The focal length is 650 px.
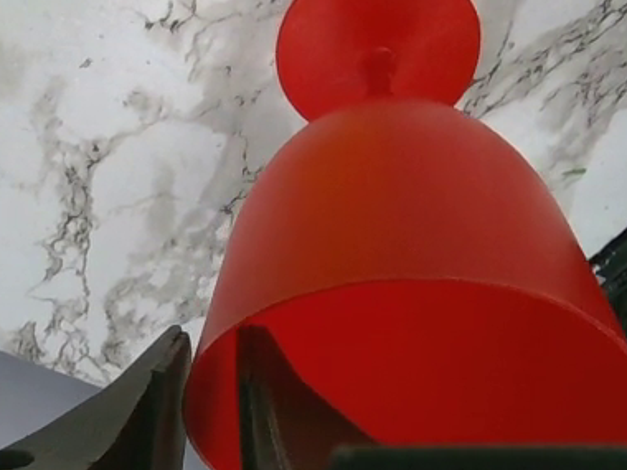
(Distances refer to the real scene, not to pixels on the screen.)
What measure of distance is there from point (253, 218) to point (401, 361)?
0.06 m

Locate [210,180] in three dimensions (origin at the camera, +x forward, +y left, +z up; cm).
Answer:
(29.3, 4.7, 2.5)

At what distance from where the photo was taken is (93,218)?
311 millimetres

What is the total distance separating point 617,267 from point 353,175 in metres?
0.23

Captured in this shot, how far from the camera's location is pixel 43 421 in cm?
41.6

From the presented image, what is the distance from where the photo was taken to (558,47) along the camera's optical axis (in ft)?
0.81

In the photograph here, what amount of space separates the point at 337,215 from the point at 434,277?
0.02 meters

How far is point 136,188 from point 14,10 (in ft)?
0.30

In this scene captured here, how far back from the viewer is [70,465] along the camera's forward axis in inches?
2.66

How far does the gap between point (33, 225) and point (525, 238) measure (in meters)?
0.27

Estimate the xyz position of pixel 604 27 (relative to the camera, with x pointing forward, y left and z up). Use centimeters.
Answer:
(24.0, -10.2, 7.3)

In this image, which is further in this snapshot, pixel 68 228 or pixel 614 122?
pixel 68 228

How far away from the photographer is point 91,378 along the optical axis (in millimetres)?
399

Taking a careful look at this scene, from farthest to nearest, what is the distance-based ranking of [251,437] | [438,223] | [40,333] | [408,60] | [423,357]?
[40,333] → [408,60] → [423,357] → [438,223] → [251,437]

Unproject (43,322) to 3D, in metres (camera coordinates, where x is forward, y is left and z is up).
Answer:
(0.366, 0.159, -0.052)

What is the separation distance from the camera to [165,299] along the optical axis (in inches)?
13.62

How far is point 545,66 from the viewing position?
0.25m

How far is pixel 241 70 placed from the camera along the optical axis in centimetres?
25.7

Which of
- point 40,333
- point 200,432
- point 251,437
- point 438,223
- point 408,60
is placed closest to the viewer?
point 251,437

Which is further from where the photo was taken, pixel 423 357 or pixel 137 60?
pixel 137 60

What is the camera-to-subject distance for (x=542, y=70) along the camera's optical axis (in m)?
0.25

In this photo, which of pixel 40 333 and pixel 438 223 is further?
pixel 40 333

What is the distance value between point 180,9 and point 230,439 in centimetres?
16.9
